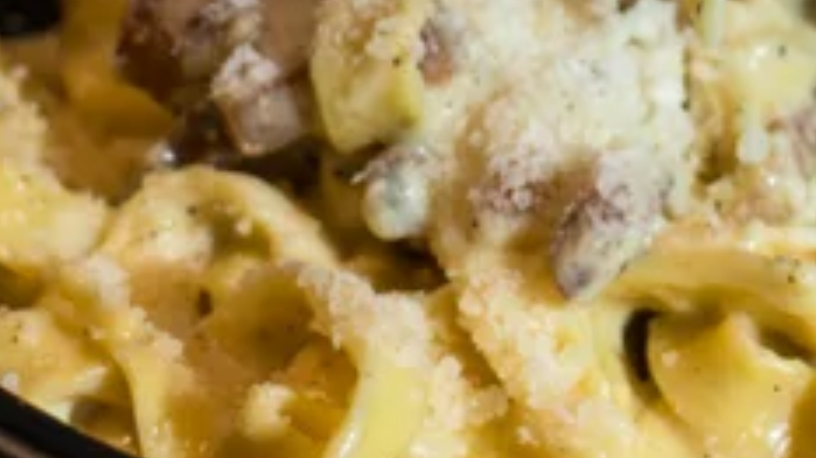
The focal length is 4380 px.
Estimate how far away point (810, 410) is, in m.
0.475
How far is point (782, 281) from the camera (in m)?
0.472
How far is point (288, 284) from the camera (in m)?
0.476
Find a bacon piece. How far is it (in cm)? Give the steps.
Location: (225, 61)
Opposite edges: (127, 15), (309, 110)
Size in pixels = √((309 − 127)² + (110 − 15)²) = 205 px
Actual size ≈ 2.3 cm
Depth = focal length × actual size / size in pixels = 4380 × 2.3 / 205 = 49.1 cm
